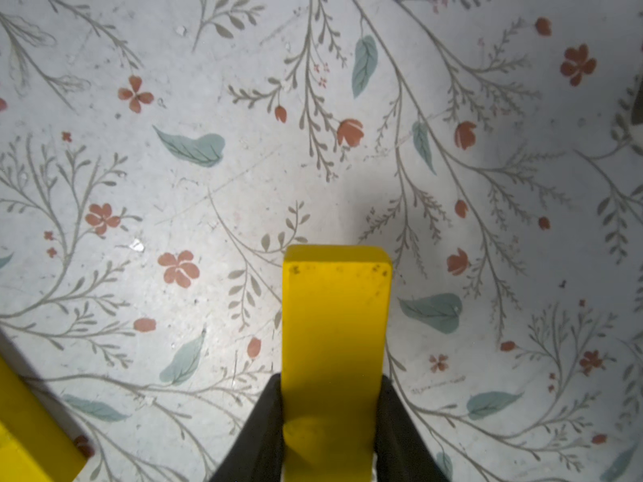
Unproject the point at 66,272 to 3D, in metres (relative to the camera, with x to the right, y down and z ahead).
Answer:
(-0.107, 0.012, 0.119)

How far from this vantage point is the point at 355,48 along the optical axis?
11.1cm

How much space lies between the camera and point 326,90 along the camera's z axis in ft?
0.372

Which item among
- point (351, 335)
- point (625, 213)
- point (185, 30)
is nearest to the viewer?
point (351, 335)

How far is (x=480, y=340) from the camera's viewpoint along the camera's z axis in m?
0.134

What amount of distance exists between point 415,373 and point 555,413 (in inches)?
3.36

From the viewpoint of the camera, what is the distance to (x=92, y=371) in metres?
0.126

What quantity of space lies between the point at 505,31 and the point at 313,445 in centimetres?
16.8

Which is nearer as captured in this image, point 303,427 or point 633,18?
point 303,427

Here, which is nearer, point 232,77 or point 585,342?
point 232,77

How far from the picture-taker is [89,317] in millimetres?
122

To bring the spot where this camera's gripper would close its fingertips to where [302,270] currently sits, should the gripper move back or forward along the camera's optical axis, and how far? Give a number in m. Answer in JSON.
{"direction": "back", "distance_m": 0.026}

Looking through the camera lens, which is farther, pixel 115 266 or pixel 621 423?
pixel 621 423

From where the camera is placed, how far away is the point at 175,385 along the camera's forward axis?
128 mm

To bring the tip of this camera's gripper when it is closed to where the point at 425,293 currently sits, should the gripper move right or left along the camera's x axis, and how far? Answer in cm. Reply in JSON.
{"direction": "right", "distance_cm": 4.6}

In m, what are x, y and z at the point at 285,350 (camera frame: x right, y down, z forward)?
(-0.010, 0.028, 0.077)

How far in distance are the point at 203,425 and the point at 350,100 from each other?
0.507ft

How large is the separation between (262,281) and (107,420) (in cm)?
9.3

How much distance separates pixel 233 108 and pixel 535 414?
20.9 centimetres

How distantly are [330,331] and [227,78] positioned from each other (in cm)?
10.1

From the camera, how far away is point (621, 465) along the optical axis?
0.151 m

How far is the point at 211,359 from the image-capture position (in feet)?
0.418

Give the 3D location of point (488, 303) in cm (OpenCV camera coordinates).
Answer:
(8.4, 2.9, 13.2)

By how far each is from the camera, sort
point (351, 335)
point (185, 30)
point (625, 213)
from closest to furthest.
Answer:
point (351, 335), point (185, 30), point (625, 213)

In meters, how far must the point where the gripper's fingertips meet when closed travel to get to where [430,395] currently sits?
0.070

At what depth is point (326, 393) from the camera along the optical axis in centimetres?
7.9

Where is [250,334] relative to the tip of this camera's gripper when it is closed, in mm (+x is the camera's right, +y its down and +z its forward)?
(-37, -9, 31)
